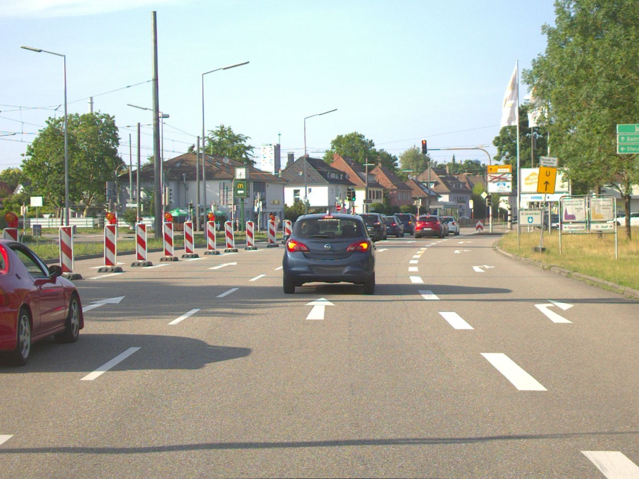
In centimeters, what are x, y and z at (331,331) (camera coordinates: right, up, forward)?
(15, -114, 1708)

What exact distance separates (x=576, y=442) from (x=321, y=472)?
199 centimetres

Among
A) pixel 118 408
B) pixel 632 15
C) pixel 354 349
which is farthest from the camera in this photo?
pixel 632 15

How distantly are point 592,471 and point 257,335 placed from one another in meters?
8.87

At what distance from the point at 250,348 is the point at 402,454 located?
672 cm

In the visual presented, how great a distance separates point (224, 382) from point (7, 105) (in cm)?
2784

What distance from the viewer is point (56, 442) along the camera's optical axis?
9.02 meters

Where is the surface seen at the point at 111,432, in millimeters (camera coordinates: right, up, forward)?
(-1427, -1312, 9400)

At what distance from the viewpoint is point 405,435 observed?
9.41 meters

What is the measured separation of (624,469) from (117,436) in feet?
11.0

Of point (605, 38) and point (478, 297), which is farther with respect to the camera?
point (605, 38)

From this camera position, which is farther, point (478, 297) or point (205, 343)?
point (478, 297)

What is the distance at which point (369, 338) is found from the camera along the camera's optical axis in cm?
1625

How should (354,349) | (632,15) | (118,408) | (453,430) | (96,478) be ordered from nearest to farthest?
(96,478), (453,430), (118,408), (354,349), (632,15)

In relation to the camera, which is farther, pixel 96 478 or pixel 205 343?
pixel 205 343

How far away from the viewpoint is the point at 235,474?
25.9 ft

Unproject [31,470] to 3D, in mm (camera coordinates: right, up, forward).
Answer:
(-1689, -1344, 8048)

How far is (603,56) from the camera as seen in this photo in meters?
40.7

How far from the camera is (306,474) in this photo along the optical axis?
313 inches

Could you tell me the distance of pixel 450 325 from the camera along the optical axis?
18141 millimetres

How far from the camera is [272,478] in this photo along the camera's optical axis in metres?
7.85

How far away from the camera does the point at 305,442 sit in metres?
9.07

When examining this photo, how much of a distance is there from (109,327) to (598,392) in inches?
306
